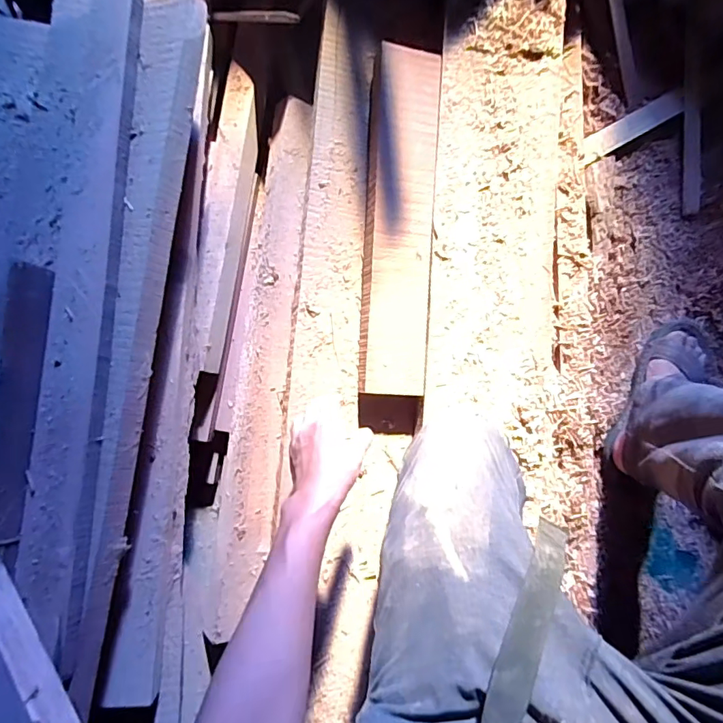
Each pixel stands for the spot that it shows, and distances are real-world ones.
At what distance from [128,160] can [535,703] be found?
745 mm

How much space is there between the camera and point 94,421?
0.581 meters

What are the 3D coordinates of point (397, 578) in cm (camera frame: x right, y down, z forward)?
(3.7, 22.5, 50.2)

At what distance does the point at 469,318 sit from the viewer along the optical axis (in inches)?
28.03

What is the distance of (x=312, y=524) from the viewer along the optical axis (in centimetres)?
46.5

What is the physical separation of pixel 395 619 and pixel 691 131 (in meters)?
0.896

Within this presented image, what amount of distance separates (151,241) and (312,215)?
231 mm

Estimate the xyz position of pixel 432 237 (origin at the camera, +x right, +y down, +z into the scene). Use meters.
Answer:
(0.105, -0.182, 0.713)

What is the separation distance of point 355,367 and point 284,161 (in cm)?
34.6

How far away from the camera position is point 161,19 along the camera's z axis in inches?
25.65

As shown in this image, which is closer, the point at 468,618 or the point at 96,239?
the point at 468,618

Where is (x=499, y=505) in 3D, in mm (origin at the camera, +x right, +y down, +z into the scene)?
(151, 157, 529)

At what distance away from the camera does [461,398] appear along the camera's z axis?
70.5 centimetres

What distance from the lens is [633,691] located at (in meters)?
0.399

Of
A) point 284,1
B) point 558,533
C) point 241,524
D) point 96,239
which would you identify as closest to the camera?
point 558,533

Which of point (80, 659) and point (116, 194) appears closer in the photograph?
point (80, 659)

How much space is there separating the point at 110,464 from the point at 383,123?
59.1 cm

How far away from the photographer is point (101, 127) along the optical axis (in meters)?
0.636

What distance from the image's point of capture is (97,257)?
0.610 meters

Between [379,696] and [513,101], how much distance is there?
789mm

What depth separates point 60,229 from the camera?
652mm

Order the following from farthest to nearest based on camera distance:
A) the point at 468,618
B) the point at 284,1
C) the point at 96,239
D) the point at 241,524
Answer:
the point at 284,1 > the point at 241,524 > the point at 96,239 > the point at 468,618

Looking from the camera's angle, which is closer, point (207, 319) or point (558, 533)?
point (558, 533)
